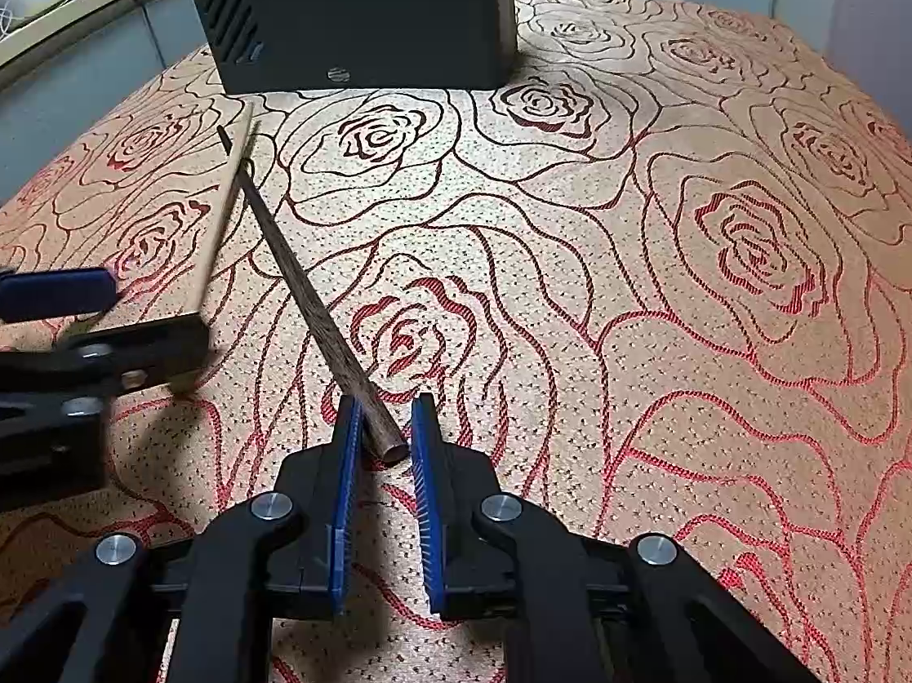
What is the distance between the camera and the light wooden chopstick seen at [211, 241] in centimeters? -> ~20.8 cm
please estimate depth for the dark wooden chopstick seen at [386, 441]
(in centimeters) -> ~12.5 cm
